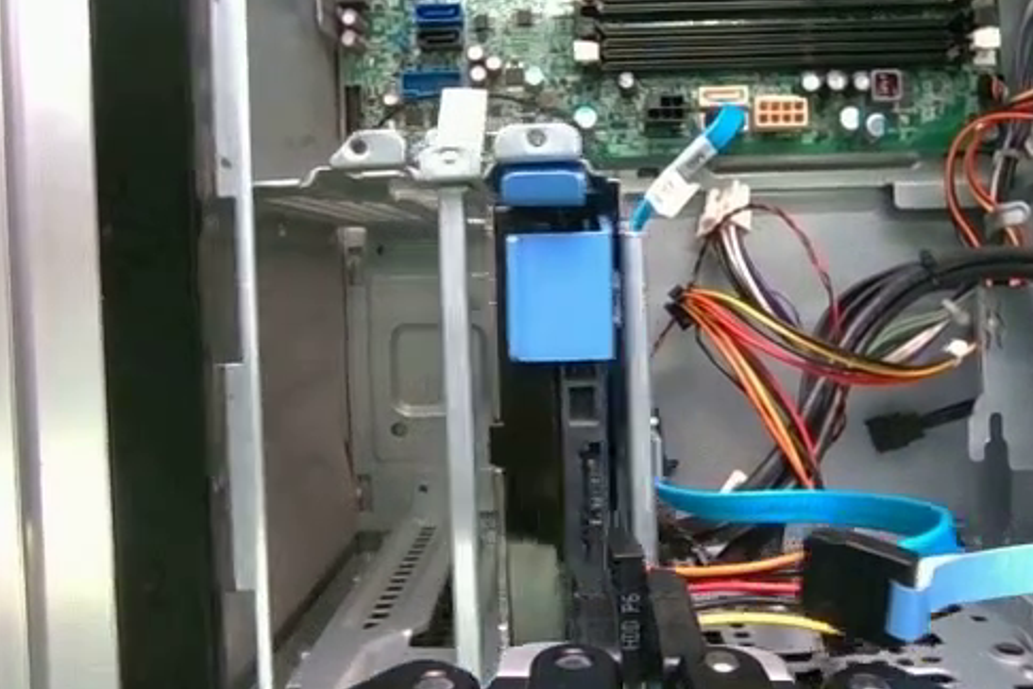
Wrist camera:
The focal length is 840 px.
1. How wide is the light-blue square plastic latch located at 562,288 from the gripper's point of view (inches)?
Maybe 0.8 in.
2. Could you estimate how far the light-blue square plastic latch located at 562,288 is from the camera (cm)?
Close to 17.1 cm.
